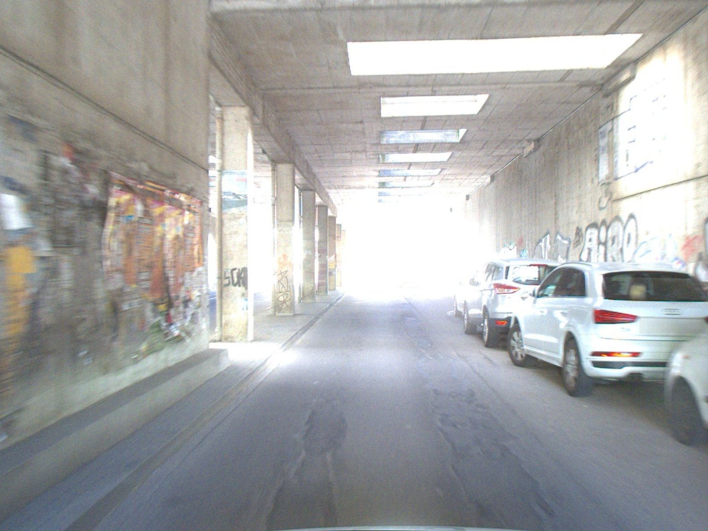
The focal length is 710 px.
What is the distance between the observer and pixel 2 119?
4340 millimetres

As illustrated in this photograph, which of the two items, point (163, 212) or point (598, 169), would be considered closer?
point (163, 212)

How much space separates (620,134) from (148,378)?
10617 mm

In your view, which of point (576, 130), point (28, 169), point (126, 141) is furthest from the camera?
point (576, 130)

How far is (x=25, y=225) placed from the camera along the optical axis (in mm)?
4509

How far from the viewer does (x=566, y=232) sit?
59.0 feet

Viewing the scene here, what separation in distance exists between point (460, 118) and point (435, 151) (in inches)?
180

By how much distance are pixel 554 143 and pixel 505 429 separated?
45.2ft

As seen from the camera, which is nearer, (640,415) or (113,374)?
(113,374)

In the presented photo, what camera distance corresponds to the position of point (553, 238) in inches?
760

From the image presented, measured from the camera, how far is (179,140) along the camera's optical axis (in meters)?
8.34

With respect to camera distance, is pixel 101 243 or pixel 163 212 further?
pixel 163 212

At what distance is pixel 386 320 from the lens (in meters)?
20.3

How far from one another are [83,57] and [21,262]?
1.80m

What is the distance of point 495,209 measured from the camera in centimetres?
2872

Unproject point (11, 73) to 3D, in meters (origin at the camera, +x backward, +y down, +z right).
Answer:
(-4.47, -1.13, -2.12)

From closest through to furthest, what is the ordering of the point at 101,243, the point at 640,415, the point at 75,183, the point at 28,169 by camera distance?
the point at 28,169, the point at 75,183, the point at 101,243, the point at 640,415

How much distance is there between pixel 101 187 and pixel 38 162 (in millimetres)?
1035

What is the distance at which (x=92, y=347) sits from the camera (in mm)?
5740

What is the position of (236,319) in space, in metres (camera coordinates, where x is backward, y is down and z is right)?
(-13.20, 0.95, -2.16)

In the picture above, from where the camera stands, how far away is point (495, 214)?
1131 inches

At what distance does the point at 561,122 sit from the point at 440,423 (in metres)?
13.0

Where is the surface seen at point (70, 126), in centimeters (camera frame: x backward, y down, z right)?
(-535, -98, -210)
